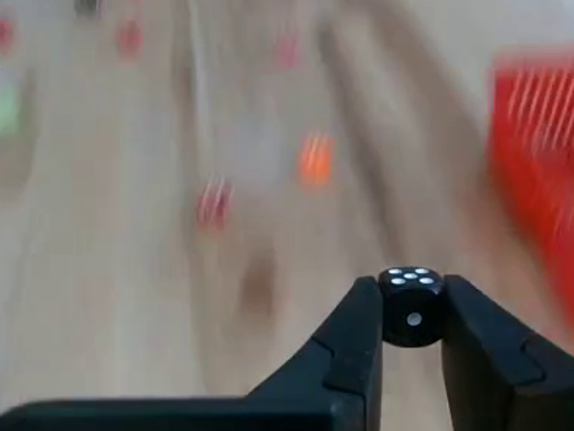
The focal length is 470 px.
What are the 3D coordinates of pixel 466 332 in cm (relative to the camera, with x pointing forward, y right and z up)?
(7.3, 2.9, -1.9)

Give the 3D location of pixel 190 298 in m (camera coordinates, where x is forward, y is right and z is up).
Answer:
(0.234, -0.044, -0.039)

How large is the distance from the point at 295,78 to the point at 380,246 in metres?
0.148

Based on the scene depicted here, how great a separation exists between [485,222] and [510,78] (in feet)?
0.254

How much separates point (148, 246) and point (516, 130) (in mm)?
211

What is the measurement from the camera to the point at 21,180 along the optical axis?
29.1 centimetres

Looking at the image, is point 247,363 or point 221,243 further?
point 221,243

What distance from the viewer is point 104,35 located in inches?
14.81

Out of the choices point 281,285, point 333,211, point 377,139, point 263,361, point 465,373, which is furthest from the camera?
point 377,139

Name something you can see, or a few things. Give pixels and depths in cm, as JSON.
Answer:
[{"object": "black die", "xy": [411, 306], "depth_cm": 9.2}]

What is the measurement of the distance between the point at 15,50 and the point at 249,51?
0.546 feet

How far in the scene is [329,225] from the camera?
0.827 feet

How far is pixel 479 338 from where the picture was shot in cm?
7.0

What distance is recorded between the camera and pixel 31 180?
0.953 ft

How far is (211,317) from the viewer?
22.7cm

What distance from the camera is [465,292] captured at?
8.8 cm

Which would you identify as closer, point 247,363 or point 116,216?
point 247,363

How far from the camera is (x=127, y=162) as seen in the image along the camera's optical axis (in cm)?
29.3
